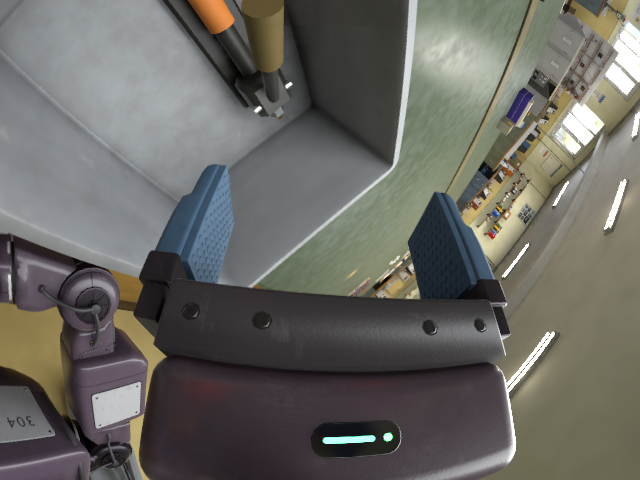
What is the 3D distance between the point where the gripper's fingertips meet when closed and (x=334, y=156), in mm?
275

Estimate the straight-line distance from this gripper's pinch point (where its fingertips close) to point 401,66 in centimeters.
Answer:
17.2

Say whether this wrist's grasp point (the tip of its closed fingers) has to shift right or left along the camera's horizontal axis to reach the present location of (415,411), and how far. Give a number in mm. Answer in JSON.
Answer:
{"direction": "right", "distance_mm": 17}

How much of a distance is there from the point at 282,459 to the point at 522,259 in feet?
23.71

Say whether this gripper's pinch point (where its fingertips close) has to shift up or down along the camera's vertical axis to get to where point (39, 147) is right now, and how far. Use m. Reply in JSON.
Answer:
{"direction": "up", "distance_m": 0.051}

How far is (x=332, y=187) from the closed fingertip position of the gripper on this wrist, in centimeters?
24.6

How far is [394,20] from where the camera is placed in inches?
6.47

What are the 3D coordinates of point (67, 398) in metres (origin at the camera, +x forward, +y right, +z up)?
(0.278, -0.450, -0.283)

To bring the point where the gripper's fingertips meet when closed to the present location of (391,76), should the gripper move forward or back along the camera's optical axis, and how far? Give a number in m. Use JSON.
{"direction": "forward", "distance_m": 0.095}

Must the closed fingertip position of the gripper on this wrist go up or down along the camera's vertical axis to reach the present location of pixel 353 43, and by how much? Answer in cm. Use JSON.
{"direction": "up", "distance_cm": 18.3}

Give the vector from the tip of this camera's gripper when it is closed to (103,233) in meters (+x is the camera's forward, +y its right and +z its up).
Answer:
(0.023, -0.159, -0.011)

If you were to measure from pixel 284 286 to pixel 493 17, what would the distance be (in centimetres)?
121.0

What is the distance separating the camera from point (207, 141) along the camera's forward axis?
34.0cm

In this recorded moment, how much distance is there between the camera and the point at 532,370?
76.03 inches

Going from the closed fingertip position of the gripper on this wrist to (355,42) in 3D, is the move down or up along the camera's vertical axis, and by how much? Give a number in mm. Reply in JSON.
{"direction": "up", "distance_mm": 181}

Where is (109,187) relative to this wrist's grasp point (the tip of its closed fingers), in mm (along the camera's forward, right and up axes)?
(68, -200, 33)

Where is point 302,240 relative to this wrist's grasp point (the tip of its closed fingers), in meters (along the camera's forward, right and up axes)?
(0.224, -0.027, -0.017)

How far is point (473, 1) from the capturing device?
403 millimetres

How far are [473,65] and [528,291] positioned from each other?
14.624ft

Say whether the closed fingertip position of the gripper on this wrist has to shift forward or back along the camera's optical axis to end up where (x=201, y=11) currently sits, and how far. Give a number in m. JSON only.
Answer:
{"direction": "forward", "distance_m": 0.042}
